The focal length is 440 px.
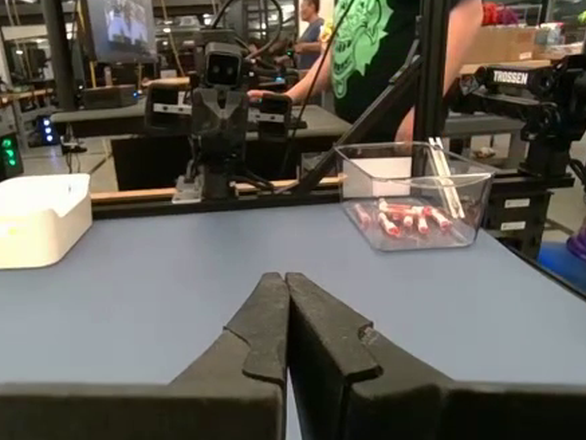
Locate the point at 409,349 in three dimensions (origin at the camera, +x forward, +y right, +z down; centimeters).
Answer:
(38.6, 9.9, 11.2)

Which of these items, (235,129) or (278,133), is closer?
(235,129)

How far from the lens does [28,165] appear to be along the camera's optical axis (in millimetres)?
4597

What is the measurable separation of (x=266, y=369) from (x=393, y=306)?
1.350 ft

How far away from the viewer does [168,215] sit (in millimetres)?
728

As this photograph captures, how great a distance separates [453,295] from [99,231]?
20.32 inches

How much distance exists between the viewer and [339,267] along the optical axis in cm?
53.8

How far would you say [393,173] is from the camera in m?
0.76

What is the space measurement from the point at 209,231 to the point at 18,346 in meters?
0.32

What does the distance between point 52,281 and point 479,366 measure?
47.1 cm

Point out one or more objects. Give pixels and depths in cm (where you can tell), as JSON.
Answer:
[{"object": "white rectangular bin", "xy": [22, 228], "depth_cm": 51.4}, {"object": "clear plastic bin", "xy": [402, 168]}]

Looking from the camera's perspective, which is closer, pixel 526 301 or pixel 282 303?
pixel 282 303

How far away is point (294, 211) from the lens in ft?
2.42

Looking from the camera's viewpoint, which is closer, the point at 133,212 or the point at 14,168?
the point at 133,212

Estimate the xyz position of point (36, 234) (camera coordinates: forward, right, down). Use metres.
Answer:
(0.522, -0.328, 0.018)

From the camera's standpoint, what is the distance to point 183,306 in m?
0.45

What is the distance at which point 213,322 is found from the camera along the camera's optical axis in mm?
425

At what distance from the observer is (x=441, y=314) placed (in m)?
0.44
